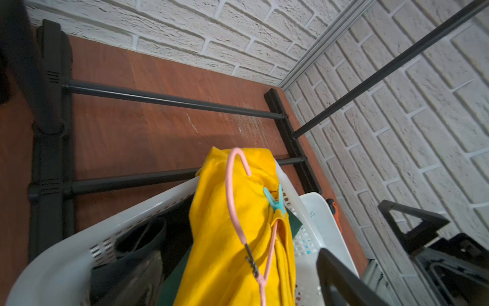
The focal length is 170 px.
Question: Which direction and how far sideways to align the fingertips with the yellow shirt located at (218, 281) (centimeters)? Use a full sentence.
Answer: The side-to-side move that centers the gripper on the yellow shirt located at (218, 281) is 1.9 cm to the left.

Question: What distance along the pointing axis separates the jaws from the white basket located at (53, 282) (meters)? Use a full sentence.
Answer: The along-axis distance from the fingertips to the white basket located at (53, 282) works out to 0.021 m.

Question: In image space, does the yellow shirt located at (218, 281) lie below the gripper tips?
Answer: Yes.

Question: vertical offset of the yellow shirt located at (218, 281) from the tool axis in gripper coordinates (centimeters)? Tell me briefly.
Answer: It's 6.7 cm down in the gripper's frame.

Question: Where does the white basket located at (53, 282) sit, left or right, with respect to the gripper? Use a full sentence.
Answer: In this image, the white basket located at (53, 282) sits on the gripper's left.

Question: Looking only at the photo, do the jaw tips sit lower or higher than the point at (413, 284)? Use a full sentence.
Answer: In the photo, the jaw tips appear higher than the point at (413, 284).

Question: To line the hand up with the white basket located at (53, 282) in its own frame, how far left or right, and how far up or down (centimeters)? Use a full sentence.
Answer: The gripper should go 15.6 cm to the left and 6.2 cm down.

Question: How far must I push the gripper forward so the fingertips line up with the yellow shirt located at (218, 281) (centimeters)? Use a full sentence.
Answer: The axial distance from the jaws to the yellow shirt located at (218, 281) is 2.5 cm.

